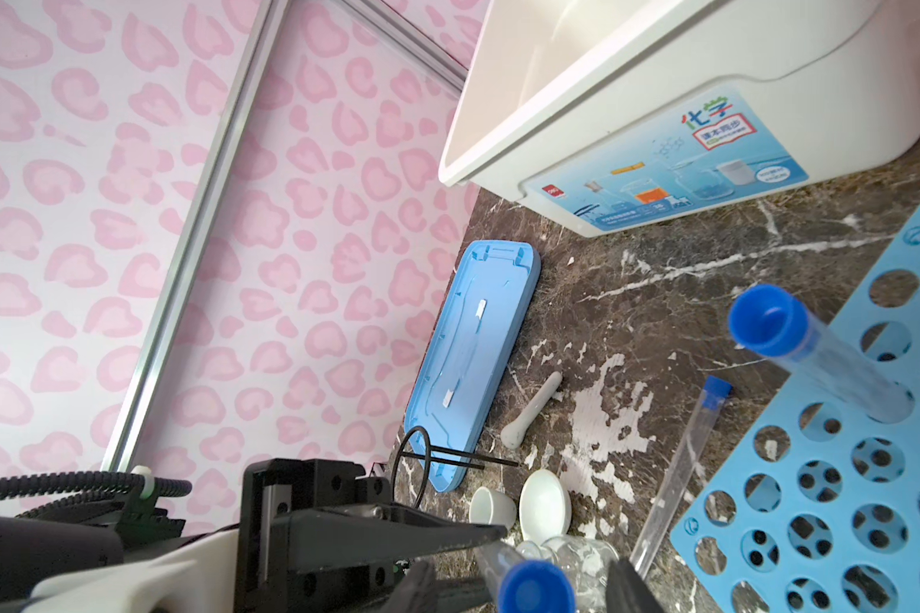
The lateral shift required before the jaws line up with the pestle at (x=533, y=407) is 0.021 meters to the right.
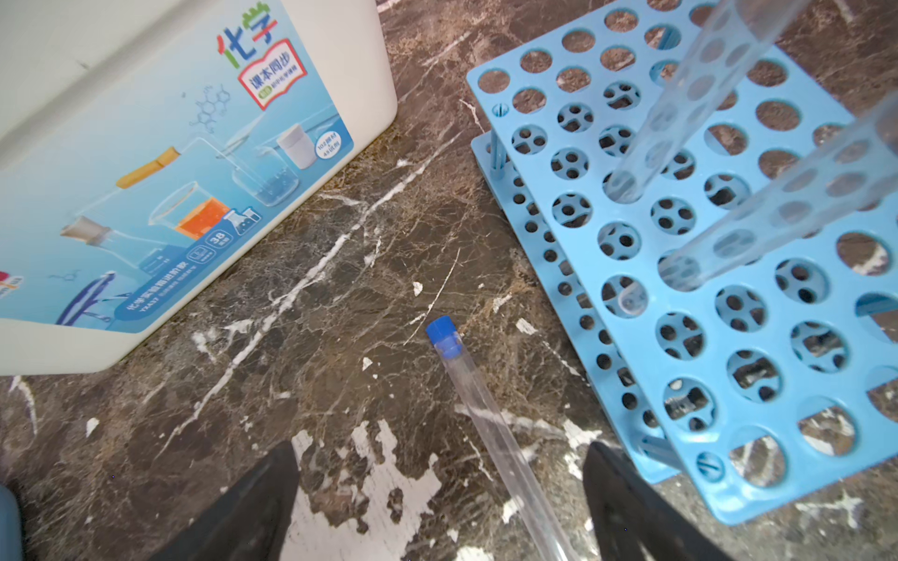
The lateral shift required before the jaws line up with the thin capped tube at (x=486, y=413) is 0.026 meters to the right.
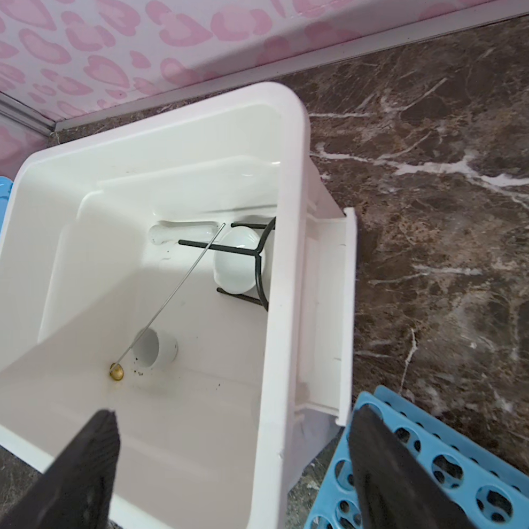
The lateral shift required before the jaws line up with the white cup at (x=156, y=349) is 0.075 meters to the left.
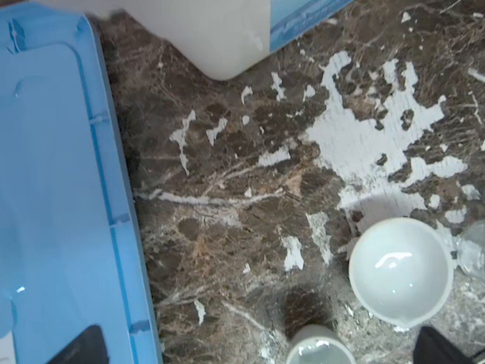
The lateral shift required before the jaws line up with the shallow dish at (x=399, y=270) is 0.097 meters to the right.
